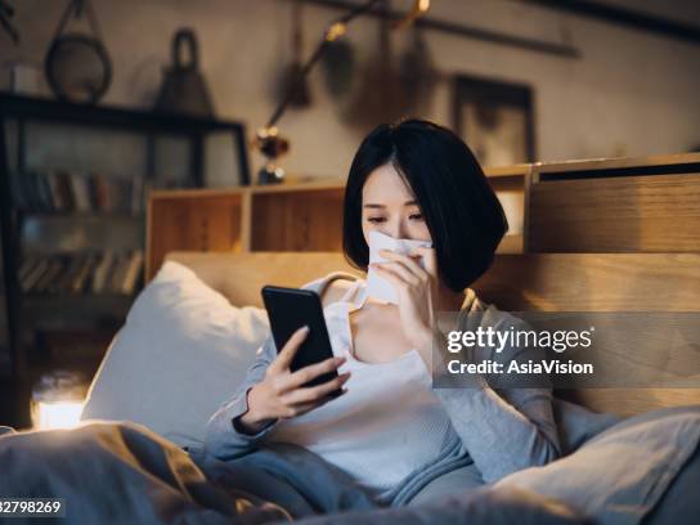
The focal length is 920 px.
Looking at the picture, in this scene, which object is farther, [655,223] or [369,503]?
[655,223]

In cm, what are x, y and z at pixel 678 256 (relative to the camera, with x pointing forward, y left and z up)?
(144, -52, 1)

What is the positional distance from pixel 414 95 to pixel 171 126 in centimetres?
153

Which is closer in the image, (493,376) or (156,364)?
(493,376)

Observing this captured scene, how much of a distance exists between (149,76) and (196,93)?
0.91 feet

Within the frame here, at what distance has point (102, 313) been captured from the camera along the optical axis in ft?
11.9

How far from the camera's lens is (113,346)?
203 centimetres

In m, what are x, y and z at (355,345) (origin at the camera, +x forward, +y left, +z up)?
(1.48, -0.01, -0.13)

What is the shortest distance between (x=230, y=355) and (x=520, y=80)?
12.6 ft

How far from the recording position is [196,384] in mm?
1830

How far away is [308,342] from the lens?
125 cm

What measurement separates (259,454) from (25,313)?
2166 mm

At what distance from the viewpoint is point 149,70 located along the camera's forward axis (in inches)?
161

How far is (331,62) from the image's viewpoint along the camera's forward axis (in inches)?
181

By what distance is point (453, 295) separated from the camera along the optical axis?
1.49 meters

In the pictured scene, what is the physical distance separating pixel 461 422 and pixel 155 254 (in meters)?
1.82

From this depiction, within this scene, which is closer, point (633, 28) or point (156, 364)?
point (156, 364)

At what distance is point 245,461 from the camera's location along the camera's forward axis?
1.43 metres

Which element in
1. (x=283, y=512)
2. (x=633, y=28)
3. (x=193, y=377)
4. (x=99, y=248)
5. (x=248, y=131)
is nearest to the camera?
(x=283, y=512)

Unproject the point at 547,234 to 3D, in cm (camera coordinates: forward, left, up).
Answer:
(170, -37, 5)

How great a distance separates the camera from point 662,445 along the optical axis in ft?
3.61

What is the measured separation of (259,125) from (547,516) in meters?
3.65

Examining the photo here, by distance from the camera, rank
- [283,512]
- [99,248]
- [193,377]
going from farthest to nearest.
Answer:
[99,248] > [193,377] > [283,512]
